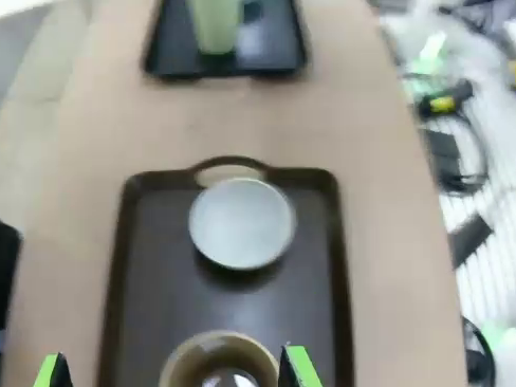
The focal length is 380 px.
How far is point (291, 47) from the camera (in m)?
0.612
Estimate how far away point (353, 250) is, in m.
0.463
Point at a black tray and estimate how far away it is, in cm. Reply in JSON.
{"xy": [270, 44], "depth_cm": 61.8}
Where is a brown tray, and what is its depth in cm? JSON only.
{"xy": [169, 295], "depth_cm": 46.3}
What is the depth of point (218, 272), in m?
0.467
